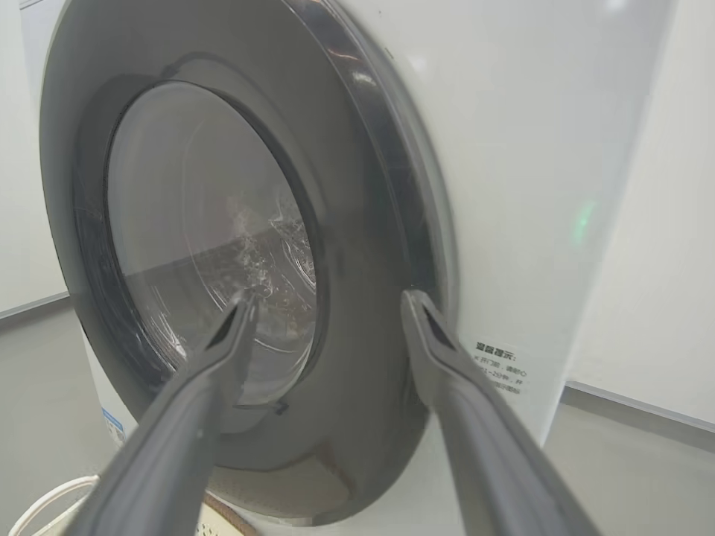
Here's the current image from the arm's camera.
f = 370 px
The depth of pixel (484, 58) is 20.0 cm.
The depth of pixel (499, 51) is 19.6 cm.
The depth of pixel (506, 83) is 19.9 cm.
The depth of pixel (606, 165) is 19.0 cm.
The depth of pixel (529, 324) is 22.4 cm.
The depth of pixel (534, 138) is 20.0 cm.
